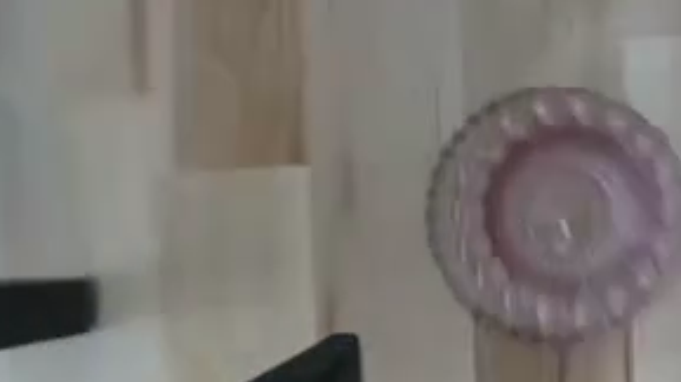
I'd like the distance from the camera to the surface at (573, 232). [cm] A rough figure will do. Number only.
18
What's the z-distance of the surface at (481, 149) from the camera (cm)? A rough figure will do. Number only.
19
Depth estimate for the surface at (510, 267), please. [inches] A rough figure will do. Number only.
7
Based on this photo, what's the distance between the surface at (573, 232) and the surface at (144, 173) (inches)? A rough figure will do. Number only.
4
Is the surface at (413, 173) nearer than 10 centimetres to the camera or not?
No
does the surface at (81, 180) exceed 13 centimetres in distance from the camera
Yes
